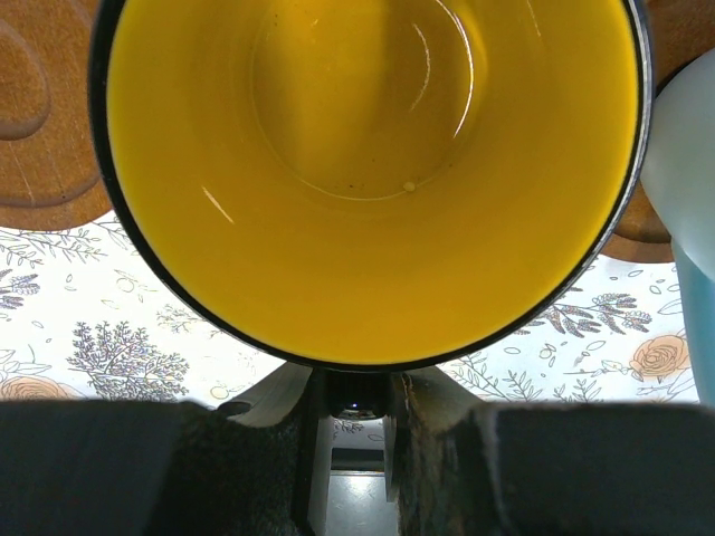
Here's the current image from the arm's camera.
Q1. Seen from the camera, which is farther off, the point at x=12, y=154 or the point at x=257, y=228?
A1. The point at x=12, y=154.

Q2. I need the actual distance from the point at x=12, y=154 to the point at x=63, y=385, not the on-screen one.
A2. Approx. 4.9 in.

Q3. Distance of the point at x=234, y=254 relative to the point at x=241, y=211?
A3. Approx. 0.6 in.

